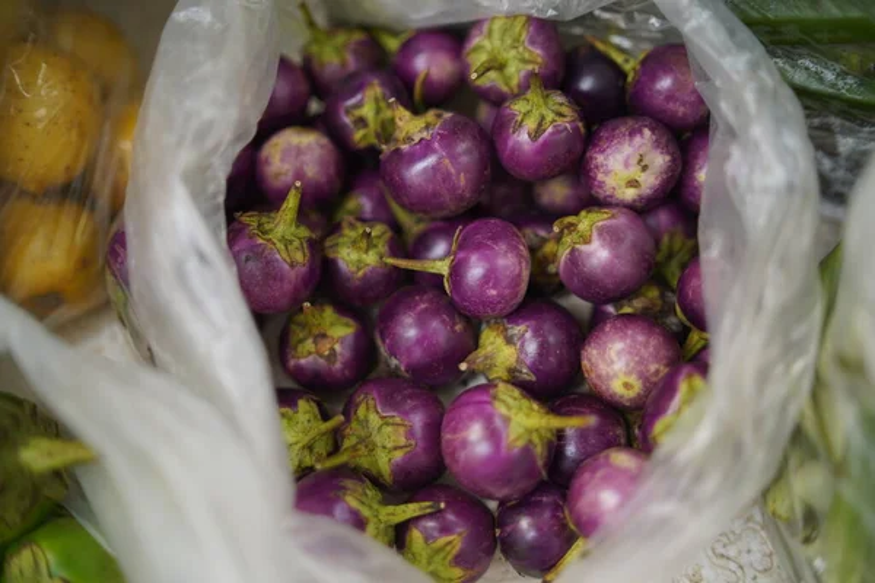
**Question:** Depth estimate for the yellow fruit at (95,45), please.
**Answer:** About 55.5 cm.

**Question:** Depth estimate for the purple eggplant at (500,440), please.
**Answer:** About 47.6 cm.

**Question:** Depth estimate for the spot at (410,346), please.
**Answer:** About 51.8 cm.

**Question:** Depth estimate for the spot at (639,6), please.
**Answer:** About 55.6 cm.

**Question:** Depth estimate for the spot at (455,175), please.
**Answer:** About 51.3 cm.

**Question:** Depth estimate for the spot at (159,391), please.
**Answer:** About 44.6 cm.

